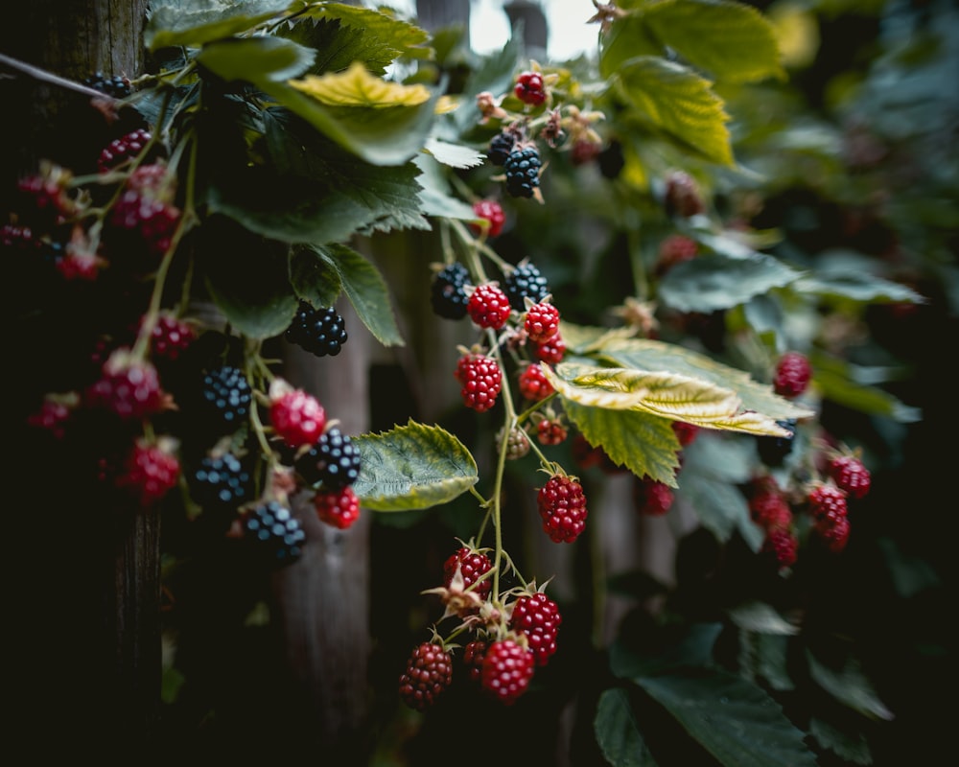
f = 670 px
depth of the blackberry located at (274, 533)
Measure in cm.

Maybe 19.0 centimetres.

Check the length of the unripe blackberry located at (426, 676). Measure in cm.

I'd guess 2.2 centimetres.

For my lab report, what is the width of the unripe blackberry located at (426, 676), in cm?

Probably around 1.5 centimetres.

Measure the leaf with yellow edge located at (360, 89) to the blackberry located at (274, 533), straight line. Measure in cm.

Straight line: 12.8 centimetres.

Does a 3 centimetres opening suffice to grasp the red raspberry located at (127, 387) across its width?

yes

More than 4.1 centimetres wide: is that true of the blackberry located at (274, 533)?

no

